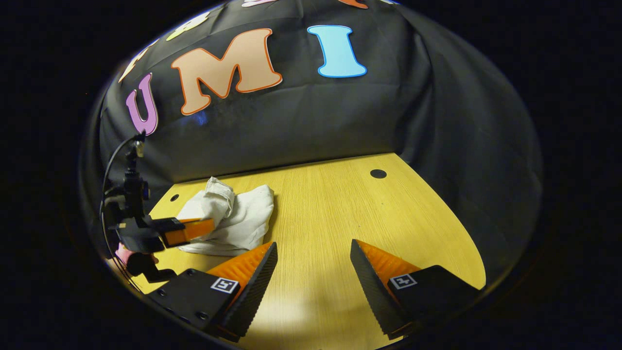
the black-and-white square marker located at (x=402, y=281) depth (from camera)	6.2 centimetres
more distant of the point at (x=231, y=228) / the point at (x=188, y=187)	The point at (x=188, y=187)
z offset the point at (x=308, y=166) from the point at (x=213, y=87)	26.1 centimetres
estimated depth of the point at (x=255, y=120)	46.6 centimetres
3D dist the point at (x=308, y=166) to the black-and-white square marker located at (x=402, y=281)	56.5 centimetres
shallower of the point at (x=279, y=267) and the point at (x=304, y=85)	The point at (x=279, y=267)
